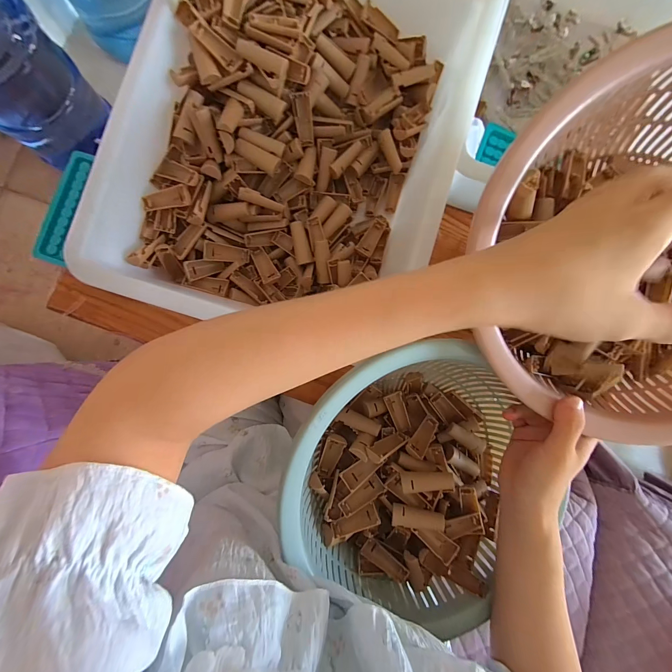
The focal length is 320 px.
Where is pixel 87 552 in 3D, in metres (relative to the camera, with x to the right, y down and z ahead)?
(-0.109, 0.095, 0.139)

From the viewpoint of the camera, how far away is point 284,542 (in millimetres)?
258

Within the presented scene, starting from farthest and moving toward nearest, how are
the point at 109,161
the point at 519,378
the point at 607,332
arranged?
the point at 109,161, the point at 519,378, the point at 607,332

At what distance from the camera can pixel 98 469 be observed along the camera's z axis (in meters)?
0.149

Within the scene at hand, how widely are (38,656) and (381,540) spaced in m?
0.294

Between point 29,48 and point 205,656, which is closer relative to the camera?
point 205,656

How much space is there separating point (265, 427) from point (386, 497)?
19.0 centimetres

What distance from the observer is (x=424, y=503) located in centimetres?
32.1

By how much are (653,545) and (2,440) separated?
888 mm

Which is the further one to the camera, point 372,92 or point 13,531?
point 372,92

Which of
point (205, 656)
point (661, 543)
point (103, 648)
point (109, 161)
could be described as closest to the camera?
point (103, 648)

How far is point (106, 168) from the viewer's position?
0.293m

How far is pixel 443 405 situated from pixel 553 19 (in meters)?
0.517

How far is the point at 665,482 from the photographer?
2.074 ft

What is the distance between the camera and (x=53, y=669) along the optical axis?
11.1 cm

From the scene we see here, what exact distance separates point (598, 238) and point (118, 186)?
14.93 inches

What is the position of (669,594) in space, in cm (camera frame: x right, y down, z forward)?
(53.4, 41.5, 50.8)

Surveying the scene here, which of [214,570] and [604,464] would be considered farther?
[604,464]

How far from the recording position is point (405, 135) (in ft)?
1.239

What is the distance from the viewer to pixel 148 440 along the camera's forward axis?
0.175m

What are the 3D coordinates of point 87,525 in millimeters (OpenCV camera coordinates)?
(-110, 84, 140)

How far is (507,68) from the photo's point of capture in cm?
42.0

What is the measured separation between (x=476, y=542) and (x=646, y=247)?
33.6 centimetres
